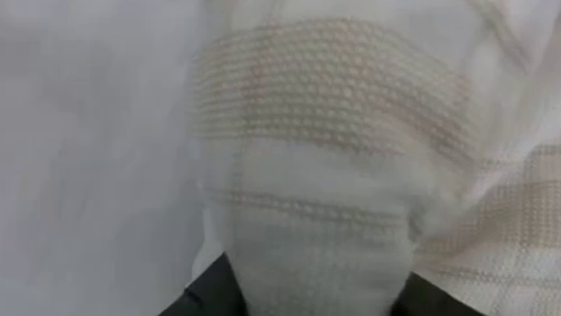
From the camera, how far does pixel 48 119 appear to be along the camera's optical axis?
4.89 inches

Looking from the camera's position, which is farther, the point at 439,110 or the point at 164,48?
the point at 164,48

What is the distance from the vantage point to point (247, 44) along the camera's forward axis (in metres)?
0.079

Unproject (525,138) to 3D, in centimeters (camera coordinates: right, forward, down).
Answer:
(7.3, 12.8, -0.6)

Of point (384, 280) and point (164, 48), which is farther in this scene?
point (164, 48)

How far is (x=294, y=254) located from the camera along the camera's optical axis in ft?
0.245

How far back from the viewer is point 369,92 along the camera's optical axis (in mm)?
76

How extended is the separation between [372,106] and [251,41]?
0.083 feet

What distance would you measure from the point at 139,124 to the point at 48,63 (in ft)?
0.111

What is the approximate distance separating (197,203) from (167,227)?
0.038ft

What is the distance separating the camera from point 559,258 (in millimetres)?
123

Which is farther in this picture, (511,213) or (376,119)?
(511,213)

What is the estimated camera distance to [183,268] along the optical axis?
122 millimetres

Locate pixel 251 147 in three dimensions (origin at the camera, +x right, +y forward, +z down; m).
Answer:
(-0.005, 0.077, -0.002)

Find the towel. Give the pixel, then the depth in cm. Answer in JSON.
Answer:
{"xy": [328, 159], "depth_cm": 7.5}

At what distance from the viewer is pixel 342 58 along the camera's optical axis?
0.076m

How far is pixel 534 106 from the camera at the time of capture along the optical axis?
0.129 metres

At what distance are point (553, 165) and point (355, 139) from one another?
8.7 cm
